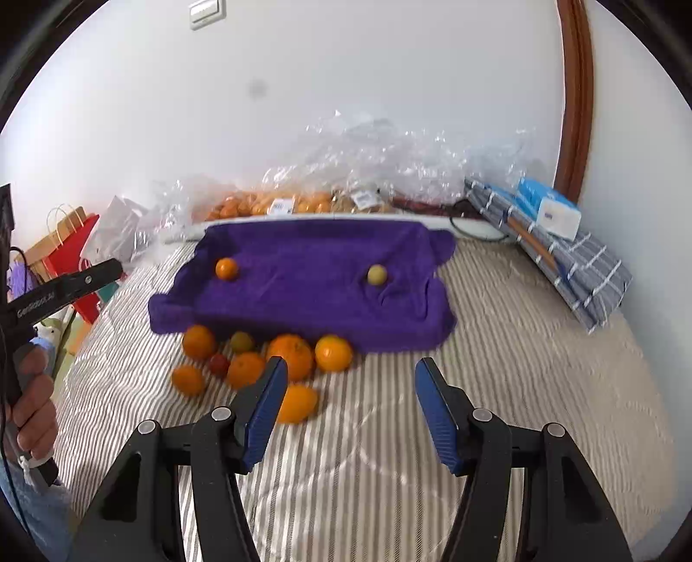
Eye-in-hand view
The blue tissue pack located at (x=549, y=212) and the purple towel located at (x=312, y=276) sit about 0.390 meters from each other.
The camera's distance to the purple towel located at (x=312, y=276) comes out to 0.346 meters.
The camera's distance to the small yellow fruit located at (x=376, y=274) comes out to 0.314 meters.
